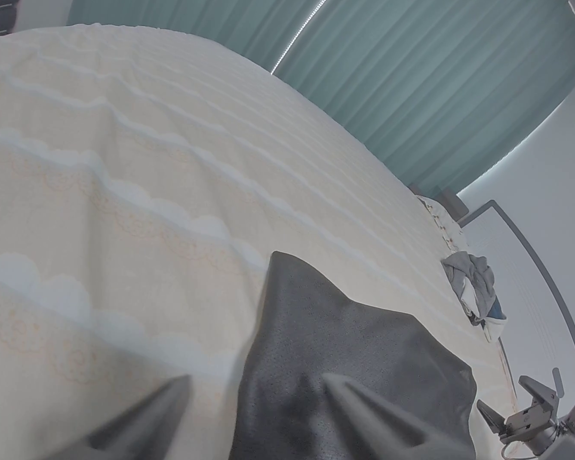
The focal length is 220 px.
- point x=183, y=145 depth value: 17.4 centimeters.
- point x=256, y=358 ↔ point x=418, y=203 distance: 148.8 centimeters.
- point x=247, y=429 / point x=179, y=392 distance: 3.4 centimeters.
- depth order point x=232, y=186 vs point x=247, y=429 - farther: Point x=232, y=186.
- point x=77, y=234 observed depth: 7.8 centimeters.
